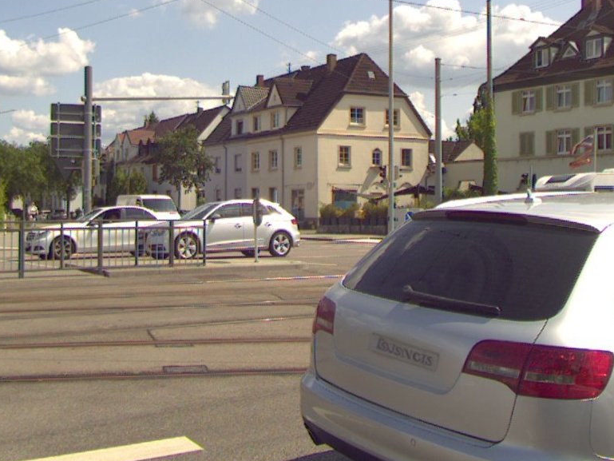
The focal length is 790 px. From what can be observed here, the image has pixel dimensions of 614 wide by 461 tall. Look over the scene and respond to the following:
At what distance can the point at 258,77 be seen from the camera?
74.2 m

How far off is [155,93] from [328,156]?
31563 millimetres

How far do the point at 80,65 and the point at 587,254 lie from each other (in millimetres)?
25222

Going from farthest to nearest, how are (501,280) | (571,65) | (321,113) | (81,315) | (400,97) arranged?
(400,97)
(321,113)
(571,65)
(81,315)
(501,280)

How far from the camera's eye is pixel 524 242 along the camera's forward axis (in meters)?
2.76

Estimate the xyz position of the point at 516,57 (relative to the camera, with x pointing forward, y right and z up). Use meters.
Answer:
(59.48, 15.45, 12.39)

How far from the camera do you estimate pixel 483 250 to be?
273 centimetres

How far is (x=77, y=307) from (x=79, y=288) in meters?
2.30

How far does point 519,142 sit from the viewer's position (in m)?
58.5

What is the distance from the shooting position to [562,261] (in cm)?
450

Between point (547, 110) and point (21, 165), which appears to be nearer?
point (547, 110)

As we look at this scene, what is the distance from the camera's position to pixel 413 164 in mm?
63927

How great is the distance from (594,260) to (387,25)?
30.6m

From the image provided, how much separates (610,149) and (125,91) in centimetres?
3561

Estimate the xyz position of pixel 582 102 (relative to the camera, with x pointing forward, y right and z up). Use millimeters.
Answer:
(54054, 18291, 8296)

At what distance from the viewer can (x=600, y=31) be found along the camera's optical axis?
176ft

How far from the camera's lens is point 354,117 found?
6105 cm

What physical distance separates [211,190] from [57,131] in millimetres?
47966

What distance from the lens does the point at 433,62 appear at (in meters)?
43.9

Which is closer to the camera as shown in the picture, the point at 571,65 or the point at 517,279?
the point at 517,279

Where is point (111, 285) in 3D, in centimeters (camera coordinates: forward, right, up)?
(1190, -301, -81)

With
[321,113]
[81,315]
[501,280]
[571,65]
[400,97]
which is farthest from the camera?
[400,97]

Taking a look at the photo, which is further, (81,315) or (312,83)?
(312,83)
